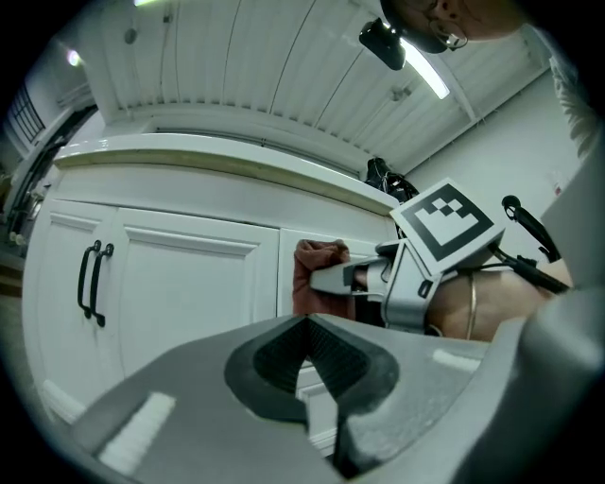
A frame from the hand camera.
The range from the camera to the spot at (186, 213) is 0.184 m.
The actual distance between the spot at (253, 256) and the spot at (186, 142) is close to 0.238 m.
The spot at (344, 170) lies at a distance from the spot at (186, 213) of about 2.652 m.
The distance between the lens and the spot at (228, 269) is 0.191 m.
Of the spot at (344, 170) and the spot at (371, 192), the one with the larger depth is the spot at (344, 170).
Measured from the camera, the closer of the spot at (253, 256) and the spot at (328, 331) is the spot at (328, 331).
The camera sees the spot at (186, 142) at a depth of 0.176 m.
